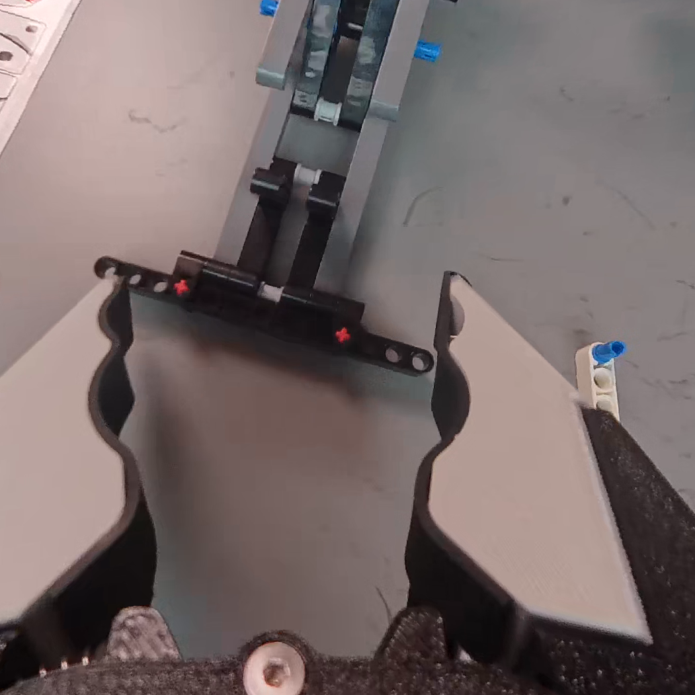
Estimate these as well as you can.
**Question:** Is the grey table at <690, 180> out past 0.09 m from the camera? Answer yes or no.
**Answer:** Yes.

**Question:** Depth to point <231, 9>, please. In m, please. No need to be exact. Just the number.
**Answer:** 0.19

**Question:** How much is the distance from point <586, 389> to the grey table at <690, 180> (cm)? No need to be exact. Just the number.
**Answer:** 9

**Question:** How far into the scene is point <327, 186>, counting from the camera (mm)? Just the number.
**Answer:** 166

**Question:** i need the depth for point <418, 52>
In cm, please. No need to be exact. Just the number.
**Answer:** 16

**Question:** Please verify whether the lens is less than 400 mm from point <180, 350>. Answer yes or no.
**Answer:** Yes.

